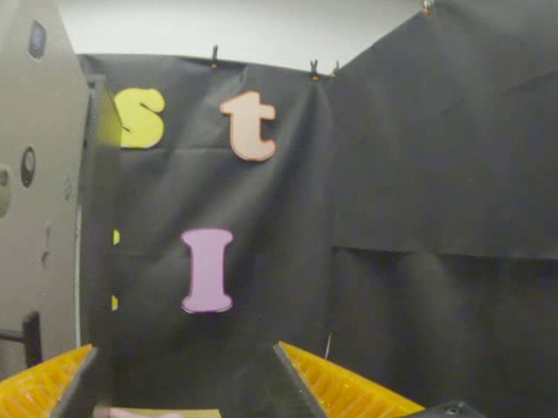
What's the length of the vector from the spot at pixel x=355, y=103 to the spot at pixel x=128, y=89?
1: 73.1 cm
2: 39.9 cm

1

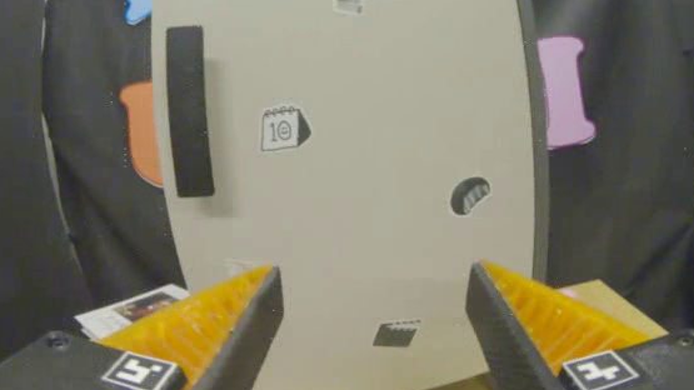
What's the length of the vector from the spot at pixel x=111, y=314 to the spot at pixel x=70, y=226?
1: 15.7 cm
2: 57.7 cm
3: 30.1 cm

2

